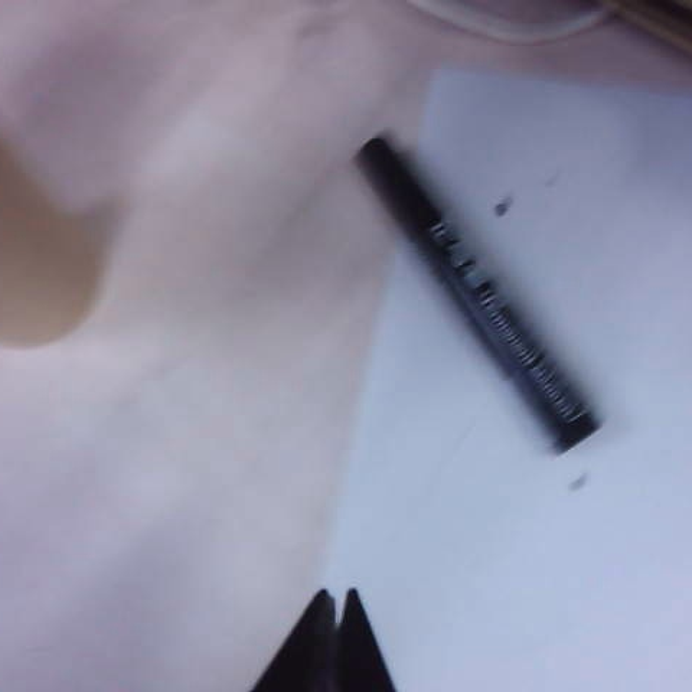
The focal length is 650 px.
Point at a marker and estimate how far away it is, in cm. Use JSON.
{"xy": [476, 291], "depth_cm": 23.5}
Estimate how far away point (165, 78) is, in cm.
28.8
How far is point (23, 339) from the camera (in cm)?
24.0
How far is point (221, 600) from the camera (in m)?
0.22
